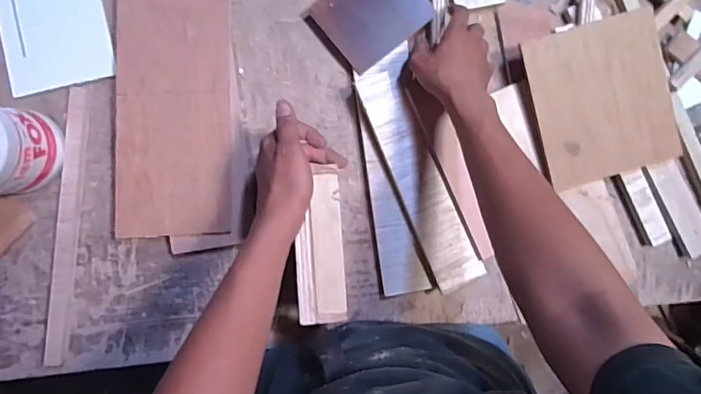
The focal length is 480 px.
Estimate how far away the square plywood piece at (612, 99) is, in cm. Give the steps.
Edges: (580, 25), (619, 174)
Real size ≈ 19.9 cm
Apparent size = √((619 − 580)² + (174 − 25)²) = 154 px
Distance = focal length × real size / apparent size = 480 × 19.9 / 154 = 62.0 cm
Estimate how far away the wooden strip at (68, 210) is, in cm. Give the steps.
Edges: (81, 85), (56, 366)
Real size ≈ 32.9 cm
Apparent size = √((81 − 56)² + (366 − 85)²) = 282 px
Distance = focal length × real size / apparent size = 480 × 32.9 / 282 = 56.0 cm
